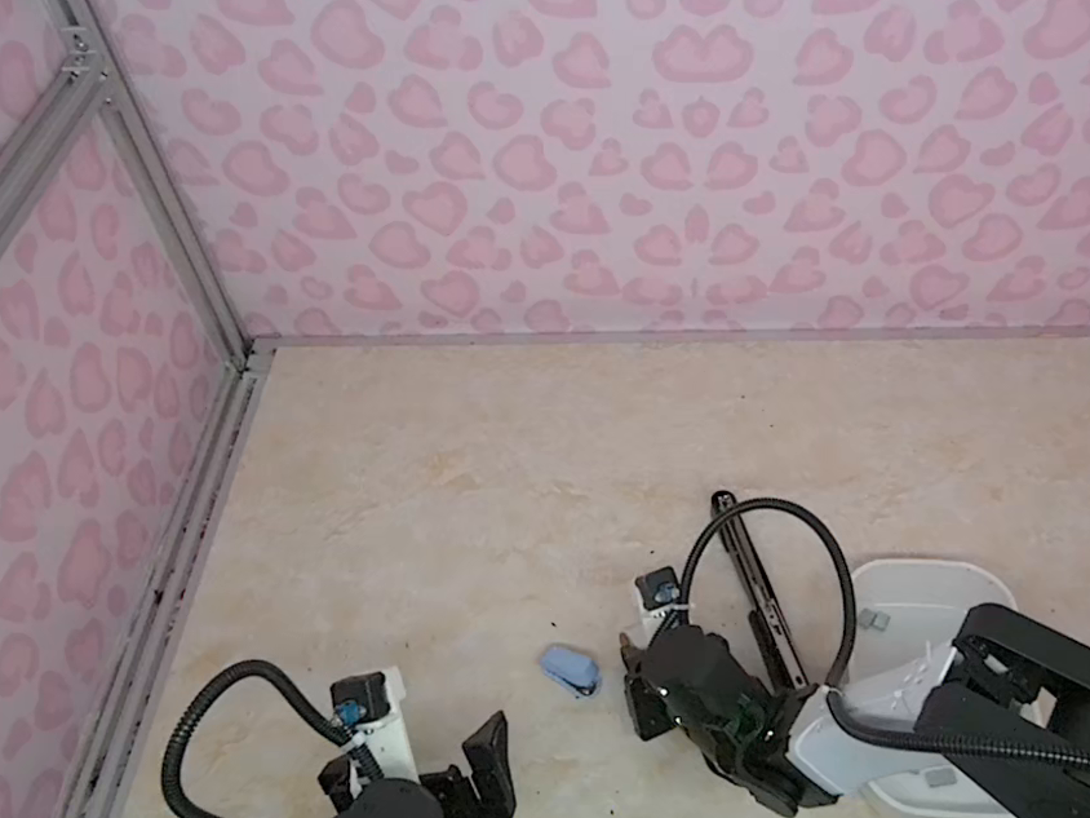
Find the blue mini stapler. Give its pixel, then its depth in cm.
(579, 673), 91.5 cm
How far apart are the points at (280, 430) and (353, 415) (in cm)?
8.7
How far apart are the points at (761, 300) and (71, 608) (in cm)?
83.6
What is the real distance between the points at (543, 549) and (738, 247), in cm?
43.0
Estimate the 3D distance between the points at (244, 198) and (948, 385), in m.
0.861
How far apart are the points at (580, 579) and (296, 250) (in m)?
0.533
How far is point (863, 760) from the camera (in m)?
0.652
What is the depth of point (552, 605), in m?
0.999
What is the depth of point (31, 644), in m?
0.889
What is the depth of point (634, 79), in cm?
99.9
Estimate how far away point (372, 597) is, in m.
1.004
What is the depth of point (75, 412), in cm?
95.0
